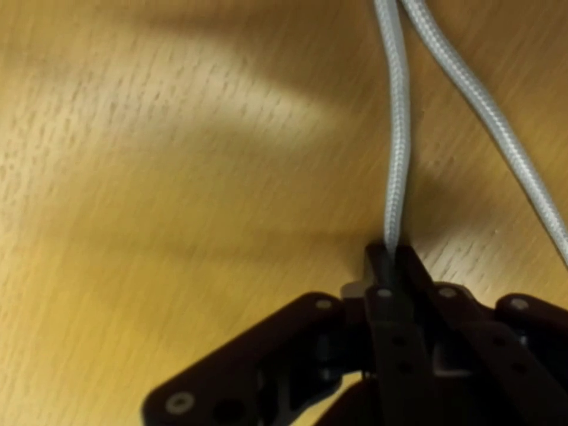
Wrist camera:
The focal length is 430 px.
camera to point <188, 317> longer than camera to point <203, 106>?
=> yes
camera to point <413, 58> longer than camera to point <238, 390>?
=> yes
Estimate the camera's range to point <553, 268>.
=> 16.5 centimetres
What distance separates point <31, 95> from the camera?
=> 16.0 centimetres
Where along the depth axis is point <214, 160>, counting from the camera?
=> 16.2 centimetres
Point <553, 268> to point <413, 58>, how far?
=> 9.9 centimetres
